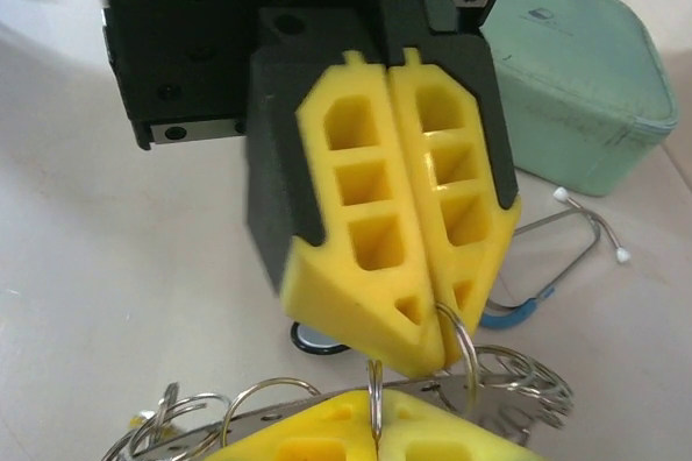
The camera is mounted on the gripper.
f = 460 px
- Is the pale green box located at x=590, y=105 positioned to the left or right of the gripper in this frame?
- Right.
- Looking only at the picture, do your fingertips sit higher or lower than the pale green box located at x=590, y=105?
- Lower.
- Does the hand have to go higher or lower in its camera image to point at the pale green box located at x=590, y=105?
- Up.
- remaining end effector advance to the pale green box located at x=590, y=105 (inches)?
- About 12.3 inches.
